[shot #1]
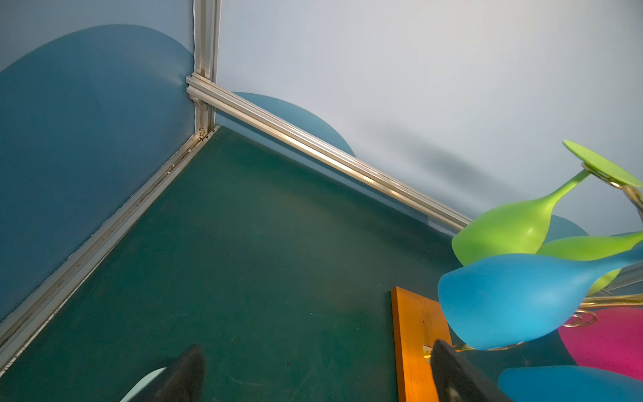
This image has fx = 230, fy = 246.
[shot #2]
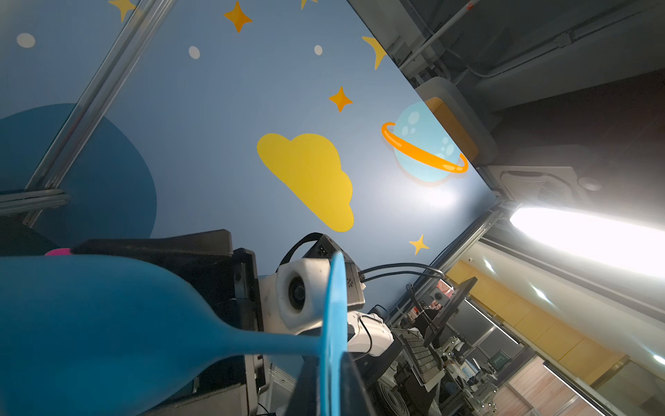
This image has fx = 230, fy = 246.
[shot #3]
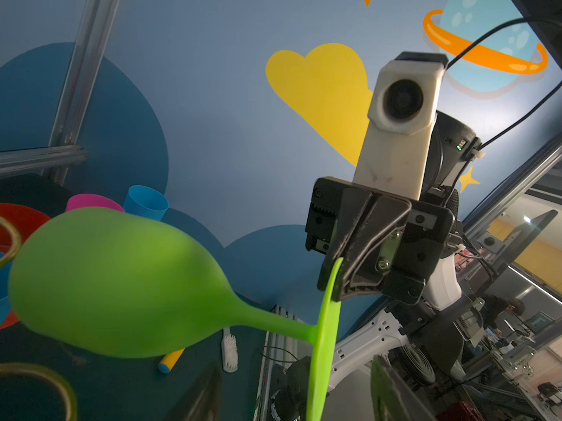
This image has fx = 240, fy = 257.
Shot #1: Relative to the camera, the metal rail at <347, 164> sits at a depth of 52.2 cm.
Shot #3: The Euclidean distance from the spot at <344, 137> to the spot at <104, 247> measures 58.6 cm.
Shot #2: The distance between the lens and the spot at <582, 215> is 52.6 cm.
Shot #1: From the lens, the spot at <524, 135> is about 47.3 cm away.
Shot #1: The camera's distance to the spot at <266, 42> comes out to 43.9 cm.
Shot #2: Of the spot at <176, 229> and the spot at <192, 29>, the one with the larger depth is the spot at <176, 229>.
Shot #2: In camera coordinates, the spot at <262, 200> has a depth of 68.4 cm.
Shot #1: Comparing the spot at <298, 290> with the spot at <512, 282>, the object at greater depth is the spot at <298, 290>.
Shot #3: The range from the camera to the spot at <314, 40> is 56.1 cm.
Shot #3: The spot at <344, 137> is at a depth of 61.8 cm.
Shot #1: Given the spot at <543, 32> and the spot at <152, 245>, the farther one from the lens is the spot at <543, 32>.
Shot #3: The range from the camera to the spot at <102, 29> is 57.5 cm.
